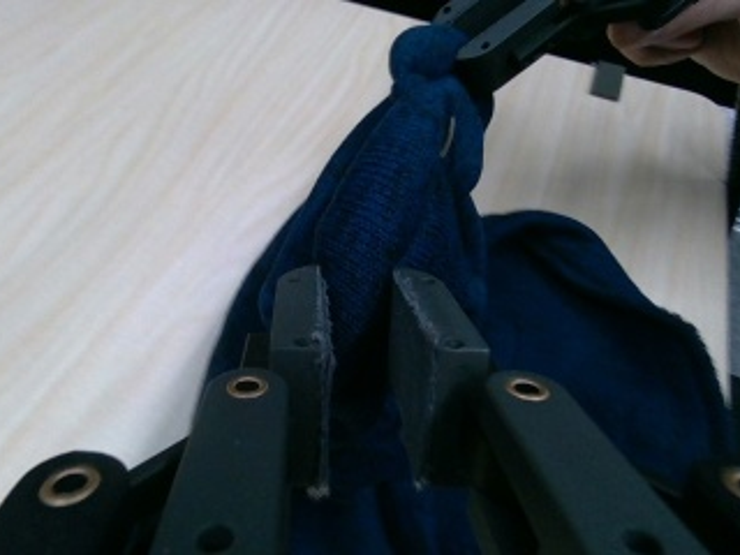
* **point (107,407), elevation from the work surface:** 0.0 cm
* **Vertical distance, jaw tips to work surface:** 12.6 cm
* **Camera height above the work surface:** 22.3 cm
